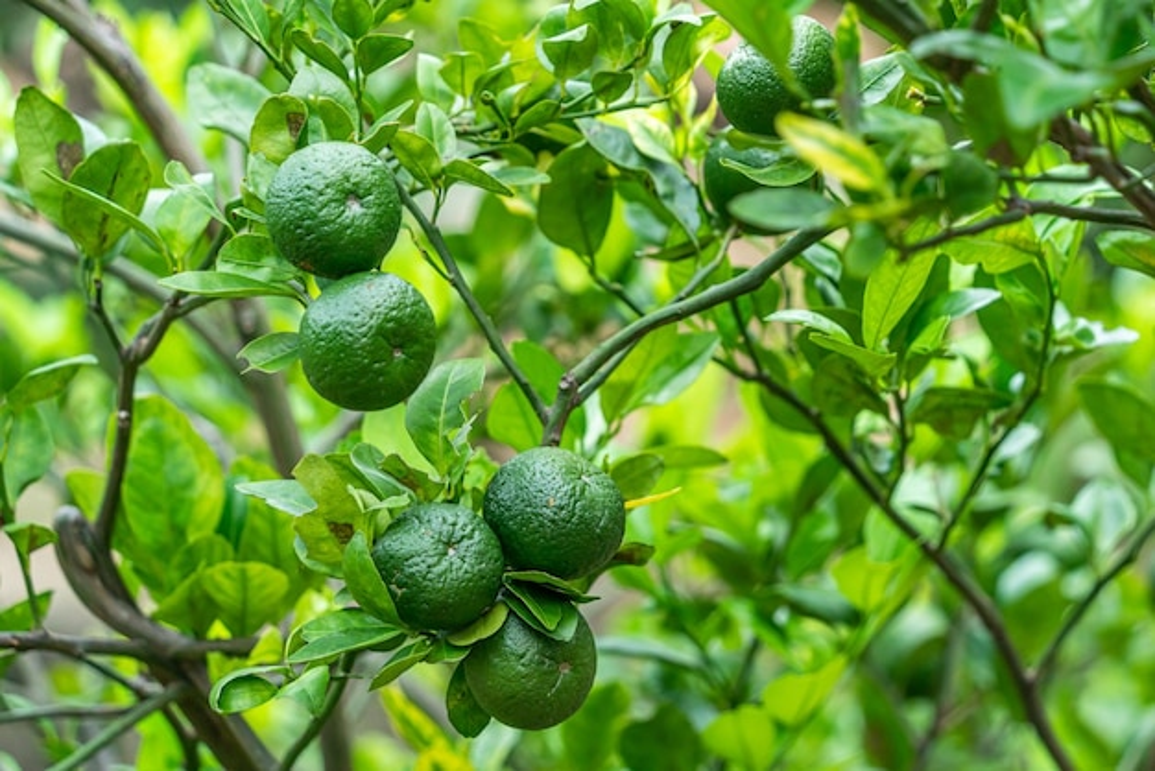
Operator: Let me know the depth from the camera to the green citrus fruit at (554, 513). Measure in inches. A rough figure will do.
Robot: 36
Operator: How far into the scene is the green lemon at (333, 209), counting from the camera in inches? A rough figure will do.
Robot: 36
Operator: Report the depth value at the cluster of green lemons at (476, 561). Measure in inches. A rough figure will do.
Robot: 36
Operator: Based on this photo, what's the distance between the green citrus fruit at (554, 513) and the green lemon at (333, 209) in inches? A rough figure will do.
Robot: 6
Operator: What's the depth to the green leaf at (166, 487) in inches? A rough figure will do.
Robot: 46
